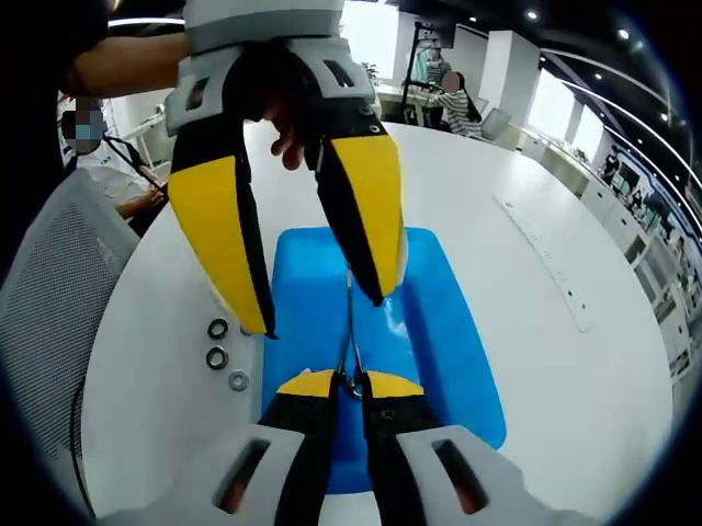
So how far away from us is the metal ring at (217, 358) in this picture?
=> 14.7cm
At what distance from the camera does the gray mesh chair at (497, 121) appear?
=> 144.2cm
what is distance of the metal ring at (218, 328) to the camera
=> 16.4cm
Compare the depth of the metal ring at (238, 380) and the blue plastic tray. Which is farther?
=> the blue plastic tray
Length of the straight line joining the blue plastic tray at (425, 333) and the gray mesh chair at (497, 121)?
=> 222.9cm
